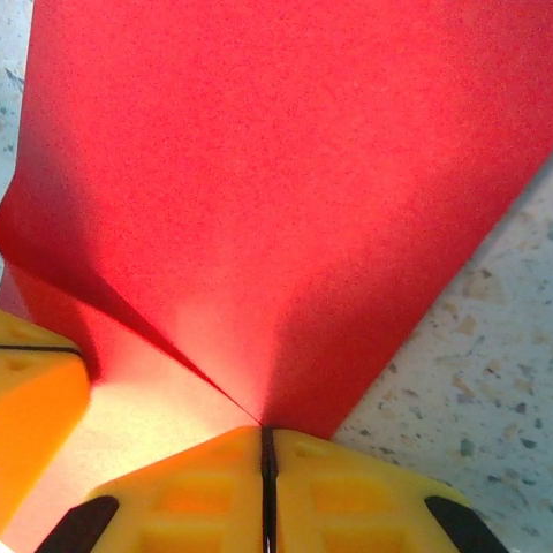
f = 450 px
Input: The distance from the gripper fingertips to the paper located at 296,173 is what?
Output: 5.6cm away.
